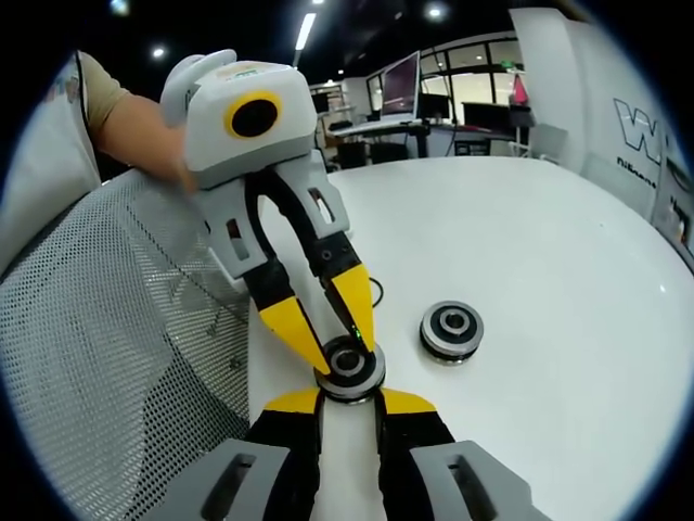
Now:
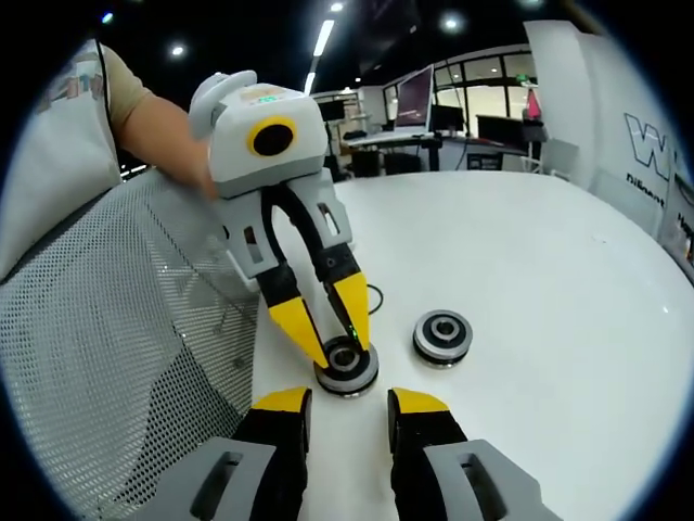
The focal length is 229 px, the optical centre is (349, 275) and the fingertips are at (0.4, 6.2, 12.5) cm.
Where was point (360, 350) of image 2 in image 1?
[365, 351]
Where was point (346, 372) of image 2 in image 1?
[351, 377]
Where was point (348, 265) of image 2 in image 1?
[347, 257]
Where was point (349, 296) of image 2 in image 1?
[350, 292]
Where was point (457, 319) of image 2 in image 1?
[466, 311]
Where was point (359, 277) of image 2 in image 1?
[360, 270]
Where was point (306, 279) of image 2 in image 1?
[299, 275]
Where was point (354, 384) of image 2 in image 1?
[360, 389]
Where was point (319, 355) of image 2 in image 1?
[319, 360]
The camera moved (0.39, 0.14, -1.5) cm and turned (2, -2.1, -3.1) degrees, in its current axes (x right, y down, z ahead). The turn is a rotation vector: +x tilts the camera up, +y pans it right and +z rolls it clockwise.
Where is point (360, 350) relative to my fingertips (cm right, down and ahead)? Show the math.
In image 1: (365, 351)
Lens distortion: small
With the camera's turn undone = (365, 351) rotated by (-2, 2.1, 3.1) degrees = (369, 361)
Shift in y = 361 − 350 = 11 px
Pixels from centre = 361 − 275 = 86 px
Depth = (focal length × move down − pixels from centre × move ahead) / shift = (229 × 0.14 − 86 × (-1.5)) / 11 = (32.06 − (-129)) / 11 = 161.06 / 11 = 14.6 cm
Right of the camera = (x − centre x) × depth / focal length = (360 − 349) × 14.6 / 229 = 0.7 cm
Down from the camera = (y − centre y) × depth / focal length = (350 − 275) × 14.6 / 229 = 4.8 cm
Offset = (right, down, depth) − fingertips = (0.7, 4.8, 14.6) − (0.4, 6.2, 12.5) = (0.3, -1.4, 2.1) cm
If I closed now, would that point be between the fingertips? no
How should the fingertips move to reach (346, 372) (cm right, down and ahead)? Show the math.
In image 1: (351, 377)
Lens distortion: small
With the camera's turn undone = (351, 377) rotated by (-2, 2.1, 3.1) degrees = (354, 387)
Shift in y = 387 − 372 = 15 px
Pixels from centre = 387 − 275 = 112 px
Depth = (focal length × move down − pixels from centre × move ahead) / shift = (229 × 0.14 − 112 × (-1.5)) / 15 = (32.06 − (-168)) / 15 = 200.06 / 15 = 13.3 cm
Right of the camera ≈ -0.2 cm
Down from the camera ≈ 6.0 cm
Offset = (right, down, depth) − fingertips = (-0.2, 6.0, 13.3) − (0.4, 6.2, 12.5) = (-0.6, -0.2, 0.8) cm
If I closed now, would that point be between the fingertips? maybe
